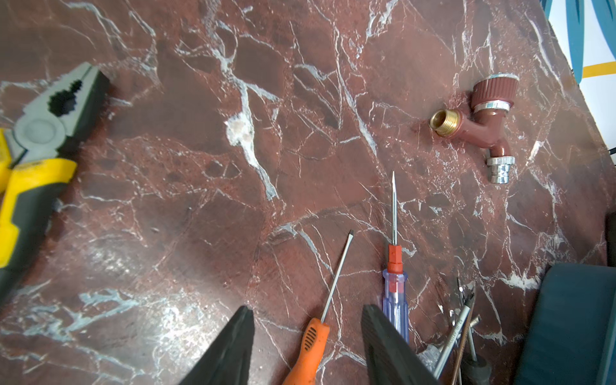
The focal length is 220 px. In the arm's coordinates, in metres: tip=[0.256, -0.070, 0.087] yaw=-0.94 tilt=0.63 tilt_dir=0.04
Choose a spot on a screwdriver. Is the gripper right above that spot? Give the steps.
Screwdriver: pixel (306, 368)
Spot straight below the gripper: (269, 265)
Gap right in the picture ≈ 0.024 m
Gap up in the picture ≈ -0.067 m
Picture right, in the arm's axes = (cos(yaw), sin(yaw)) = (cos(-0.94), sin(-0.94)) = (0.590, -0.808)
Picture up, in the arm's axes = (-sin(yaw), cos(yaw)) = (0.808, 0.590)
Move = gap right * picture right + gap up * picture up = 0.024 * (0.590, -0.808) + (-0.067) * (0.808, 0.590) = (-0.040, -0.059) m
Target = tip + move = (0.256, -0.070) + (-0.040, -0.059) = (0.216, -0.129) m
Distance to move = sqrt((-0.040)^2 + (-0.059)^2) = 0.071 m
Lined up (within 0.02 m)? 0.071 >= 0.02, so no
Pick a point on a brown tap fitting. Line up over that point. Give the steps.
Brown tap fitting: pixel (495, 90)
Spot straight below the gripper: (269, 265)
Gap right in the picture ≈ 0.228 m
Gap up in the picture ≈ 0.154 m
Picture right, in the arm's axes = (cos(yaw), sin(yaw)) = (cos(-0.94), sin(-0.94)) = (0.590, -0.808)
Picture up, in the arm's axes = (-sin(yaw), cos(yaw)) = (0.808, 0.590)
Move = gap right * picture right + gap up * picture up = 0.228 * (0.590, -0.808) + 0.154 * (0.808, 0.590) = (0.259, -0.093) m
Target = tip + move = (0.256, -0.070) + (0.259, -0.093) = (0.515, -0.163) m
Distance to move = sqrt(0.259^2 + (-0.093)^2) = 0.275 m
Already lined up (within 0.02 m)? 0.275 >= 0.02, so no
